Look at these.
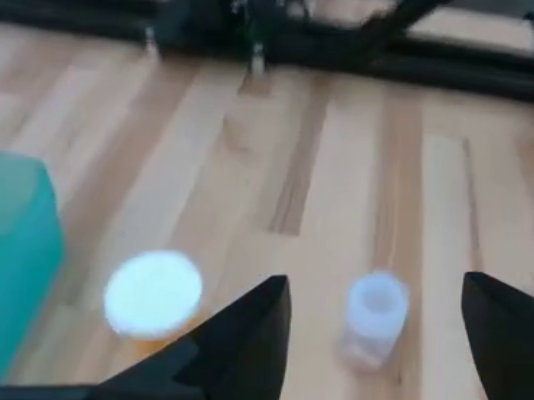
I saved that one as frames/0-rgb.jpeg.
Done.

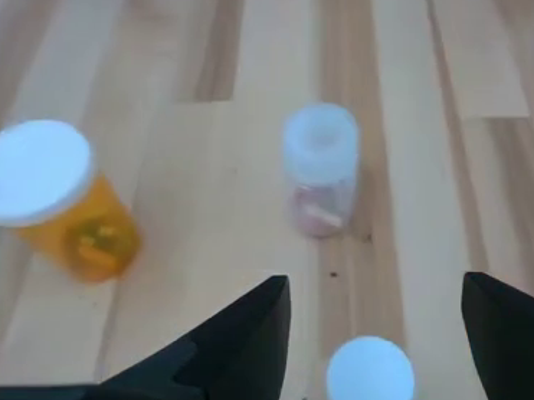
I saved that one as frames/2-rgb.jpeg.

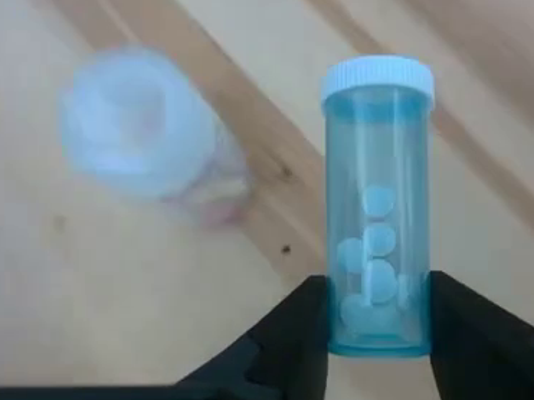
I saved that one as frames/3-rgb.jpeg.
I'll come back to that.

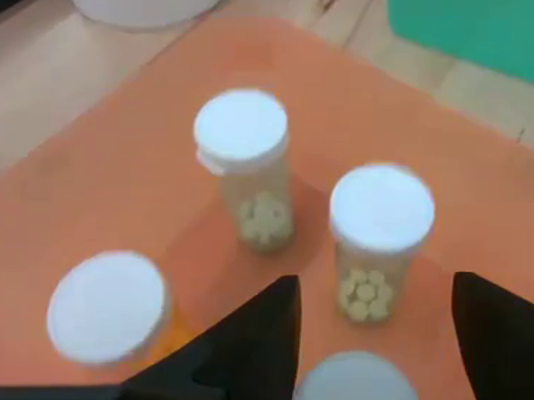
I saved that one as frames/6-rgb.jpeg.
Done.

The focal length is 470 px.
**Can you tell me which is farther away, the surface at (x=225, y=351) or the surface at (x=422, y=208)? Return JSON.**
{"answer": "surface at (x=422, y=208)"}

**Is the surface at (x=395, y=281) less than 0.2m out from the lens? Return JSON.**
{"answer": true}

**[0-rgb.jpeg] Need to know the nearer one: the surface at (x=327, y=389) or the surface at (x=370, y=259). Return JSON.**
{"answer": "surface at (x=327, y=389)"}

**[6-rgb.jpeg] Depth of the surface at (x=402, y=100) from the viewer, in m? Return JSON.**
{"answer_m": 0.217}

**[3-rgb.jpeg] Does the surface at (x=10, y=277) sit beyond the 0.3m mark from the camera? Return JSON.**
{"answer": false}

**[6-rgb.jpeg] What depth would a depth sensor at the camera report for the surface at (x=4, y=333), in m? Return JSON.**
{"answer_m": 0.179}

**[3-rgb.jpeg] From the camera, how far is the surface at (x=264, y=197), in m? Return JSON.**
{"answer_m": 0.162}

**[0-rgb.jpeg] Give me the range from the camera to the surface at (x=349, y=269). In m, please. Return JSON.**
{"answer_m": 0.313}

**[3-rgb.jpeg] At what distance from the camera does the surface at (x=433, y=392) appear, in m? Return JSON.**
{"answer_m": 0.138}

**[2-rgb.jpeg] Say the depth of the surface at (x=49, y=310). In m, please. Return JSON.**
{"answer_m": 0.225}

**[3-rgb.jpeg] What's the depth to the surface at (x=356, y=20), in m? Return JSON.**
{"answer_m": 0.172}

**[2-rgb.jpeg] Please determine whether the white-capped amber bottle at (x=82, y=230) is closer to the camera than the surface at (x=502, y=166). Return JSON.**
{"answer": true}

